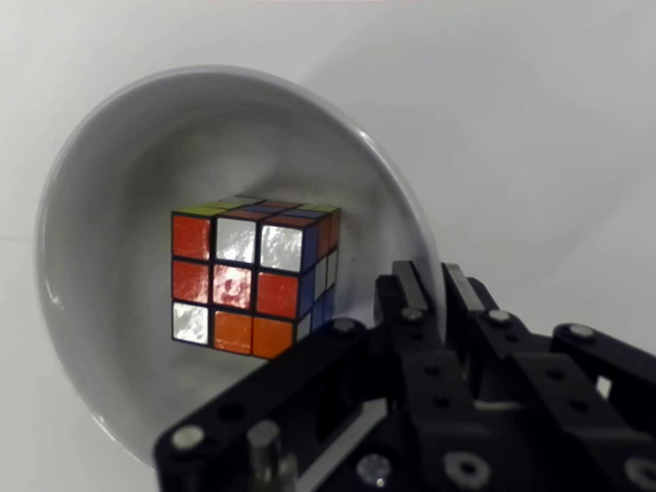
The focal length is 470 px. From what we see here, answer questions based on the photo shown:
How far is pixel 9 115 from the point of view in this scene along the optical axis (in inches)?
9.46

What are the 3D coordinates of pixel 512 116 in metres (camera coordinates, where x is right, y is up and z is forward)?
(0.102, 0.071, 0.260)

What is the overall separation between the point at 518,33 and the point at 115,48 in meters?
0.209

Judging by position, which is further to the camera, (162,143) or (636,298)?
(636,298)

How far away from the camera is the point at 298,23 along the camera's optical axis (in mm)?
239

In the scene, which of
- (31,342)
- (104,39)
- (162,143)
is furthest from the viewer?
(31,342)

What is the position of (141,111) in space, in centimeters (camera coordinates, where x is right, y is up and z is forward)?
(-6.9, 5.0, 17.2)

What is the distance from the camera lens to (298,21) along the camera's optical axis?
239mm

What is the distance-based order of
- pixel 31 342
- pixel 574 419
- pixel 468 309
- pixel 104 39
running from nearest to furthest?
pixel 574 419
pixel 468 309
pixel 104 39
pixel 31 342

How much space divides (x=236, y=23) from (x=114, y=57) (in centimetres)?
6.5

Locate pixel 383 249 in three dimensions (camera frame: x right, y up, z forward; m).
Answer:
(0.025, -0.001, 0.207)

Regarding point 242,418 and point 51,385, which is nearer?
point 242,418

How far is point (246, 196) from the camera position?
0.215 m

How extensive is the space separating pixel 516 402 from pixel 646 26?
25.0cm

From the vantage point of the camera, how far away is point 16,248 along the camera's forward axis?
258mm

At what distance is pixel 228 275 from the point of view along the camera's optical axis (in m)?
0.175

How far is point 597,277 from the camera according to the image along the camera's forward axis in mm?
290

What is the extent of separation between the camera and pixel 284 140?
0.201 meters

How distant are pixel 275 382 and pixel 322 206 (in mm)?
117

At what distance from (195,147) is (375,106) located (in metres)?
0.103

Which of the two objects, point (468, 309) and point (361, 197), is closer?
point (468, 309)

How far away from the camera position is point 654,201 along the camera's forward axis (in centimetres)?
27.9

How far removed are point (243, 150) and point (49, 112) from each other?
11.8cm
